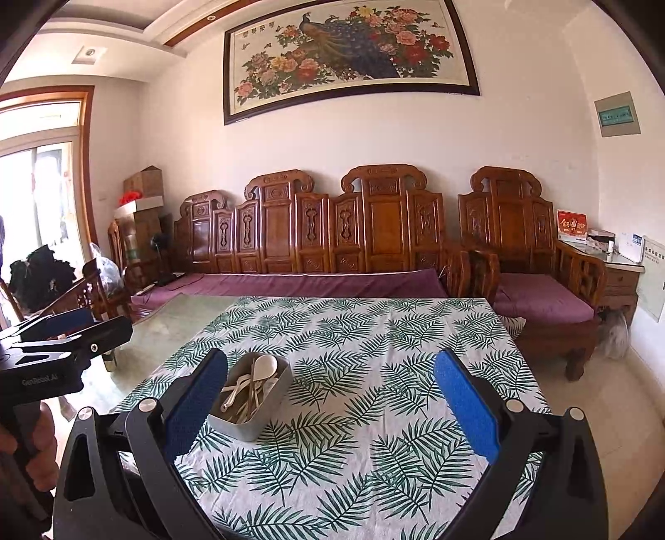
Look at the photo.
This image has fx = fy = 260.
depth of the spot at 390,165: 1.39 m
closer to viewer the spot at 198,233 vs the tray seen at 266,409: the tray seen at 266,409
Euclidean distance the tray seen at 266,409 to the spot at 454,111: 1.73 m
